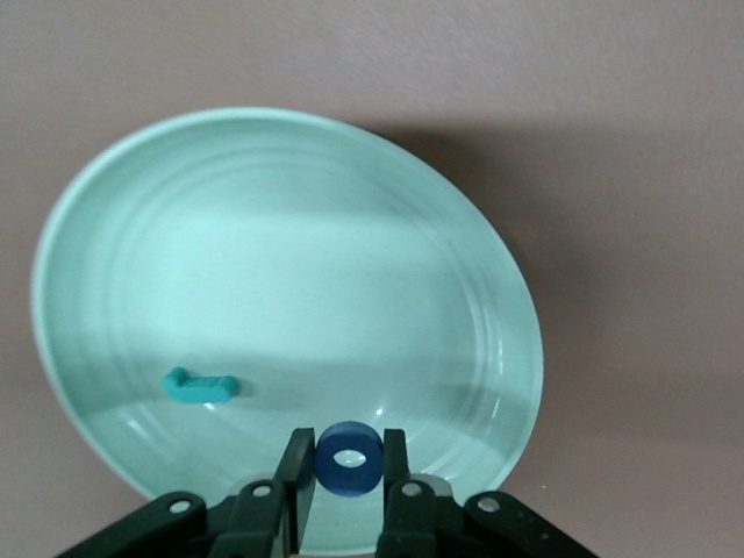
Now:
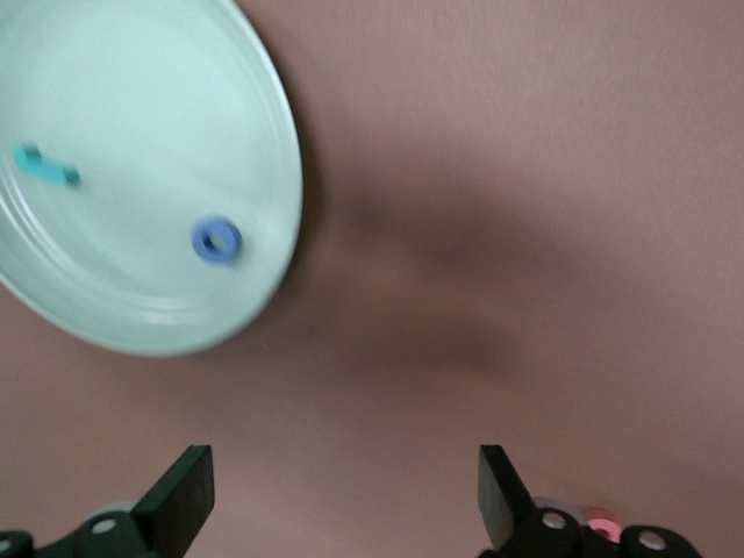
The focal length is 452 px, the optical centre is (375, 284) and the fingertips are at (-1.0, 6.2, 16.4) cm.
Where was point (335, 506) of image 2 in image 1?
out of view
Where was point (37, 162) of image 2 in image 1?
[190, 386]
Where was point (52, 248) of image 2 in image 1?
[233, 467]
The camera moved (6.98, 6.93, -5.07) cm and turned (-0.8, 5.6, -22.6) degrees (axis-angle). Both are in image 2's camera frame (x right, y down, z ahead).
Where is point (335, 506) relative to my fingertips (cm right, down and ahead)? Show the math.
In image 1: out of view, so can't triangulate
Depth by eye ≈ 29.9 cm
Right of the camera = (x - centre x) × depth / focal length = (335 - 375) × 29.9 / 452 = -2.6 cm
Down from the camera = (y - centre y) × depth / focal length = (506 - 284) × 29.9 / 452 = 14.7 cm
From the fingertips = (right, down, depth) - fingertips = (-2.6, 14.7, 29.9) - (-1.0, 6.2, 16.4) = (-1.6, 8.5, 13.5) cm
If I closed now, would that point be between the fingertips? no
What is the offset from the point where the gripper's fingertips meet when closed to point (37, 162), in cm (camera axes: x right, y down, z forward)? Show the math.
In image 1: (190, 386)
Lens distortion: small
Corrected for the turn = (190, 386) rotated by (0.8, -5.6, 22.6) degrees = (112, 293)
Parallax in y = 293 - 162 = 131 px
Pixels from centre = 293 - 284 = 9 px
Depth = (focal length × move down - pixels from centre × move ahead) / parallax = (452 × 6.93 - 9 × (-5.07)) / 131 = (3132.36 - (-45.63)) / 131 = 3177.99 / 131 = 24.3 cm
Right of the camera ≈ -18.4 cm
Down from the camera ≈ -6.6 cm
From the fingertips = (right, down, depth) - fingertips = (-18.4, -6.6, 24.3) - (-1.0, 6.2, 16.4) = (-17.4, -12.8, 7.9) cm
If I closed now, would that point be between the fingertips? no
